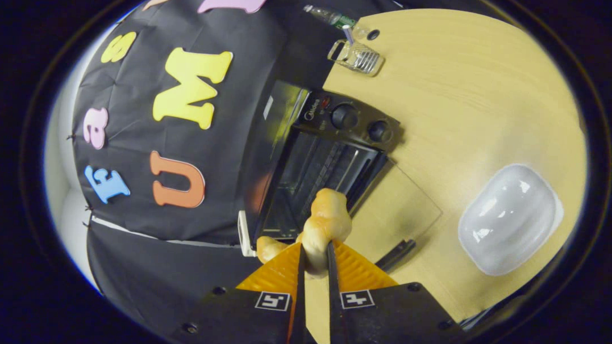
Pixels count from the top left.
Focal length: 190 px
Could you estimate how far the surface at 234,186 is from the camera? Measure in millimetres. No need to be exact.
795 millimetres
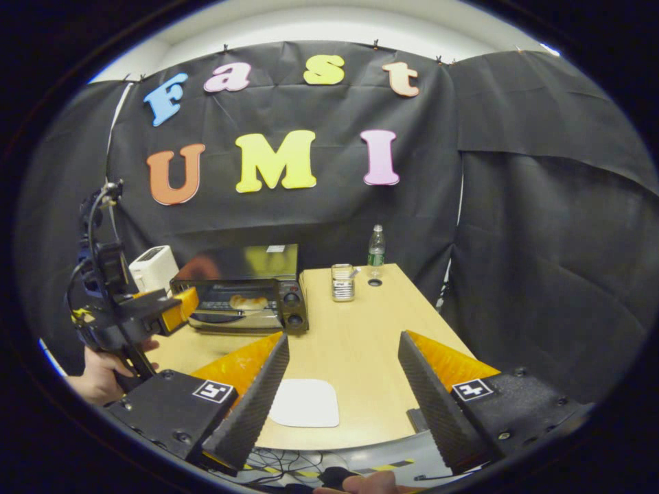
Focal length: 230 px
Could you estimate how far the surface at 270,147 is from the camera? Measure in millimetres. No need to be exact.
852 millimetres
